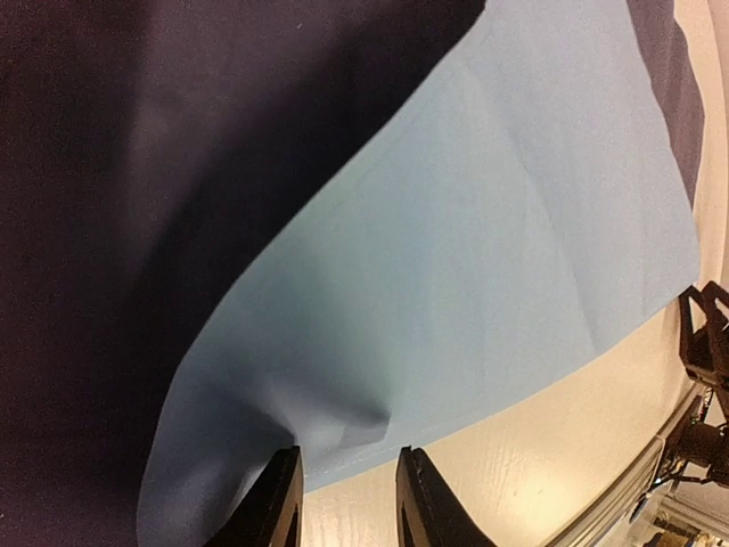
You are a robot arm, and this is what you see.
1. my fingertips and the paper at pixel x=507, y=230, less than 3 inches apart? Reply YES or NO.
NO
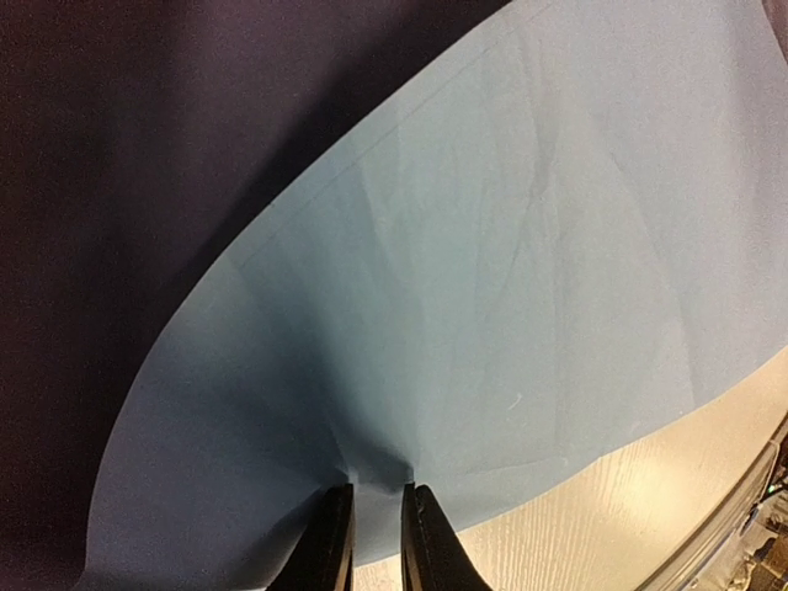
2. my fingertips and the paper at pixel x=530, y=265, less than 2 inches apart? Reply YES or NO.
NO
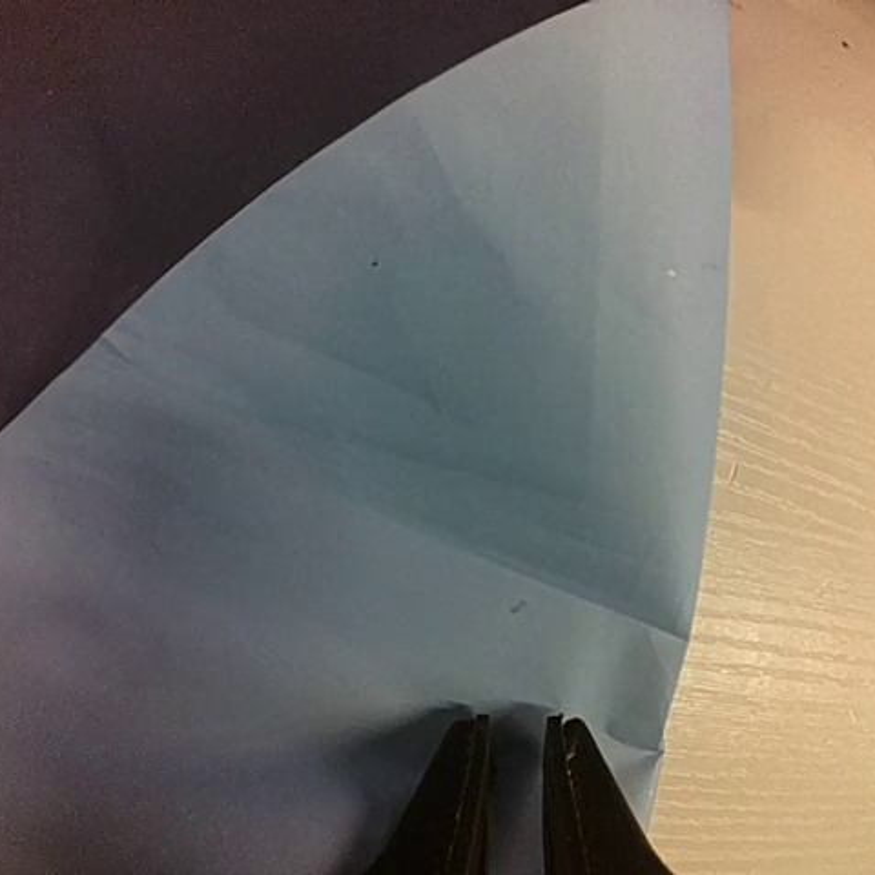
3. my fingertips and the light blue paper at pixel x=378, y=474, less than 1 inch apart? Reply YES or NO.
NO
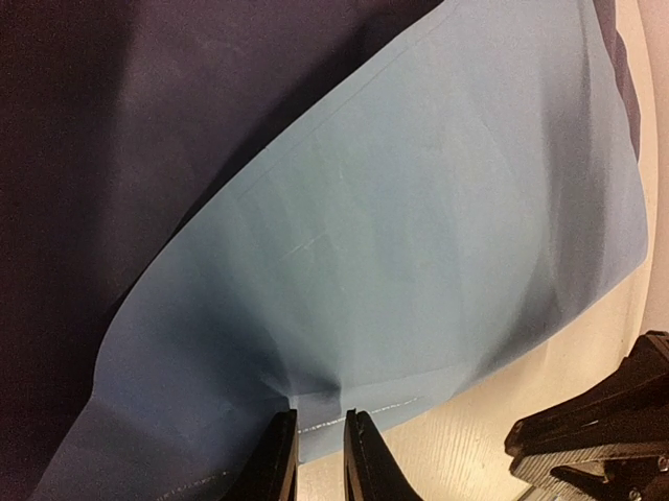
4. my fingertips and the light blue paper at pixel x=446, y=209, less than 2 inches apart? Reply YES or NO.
NO
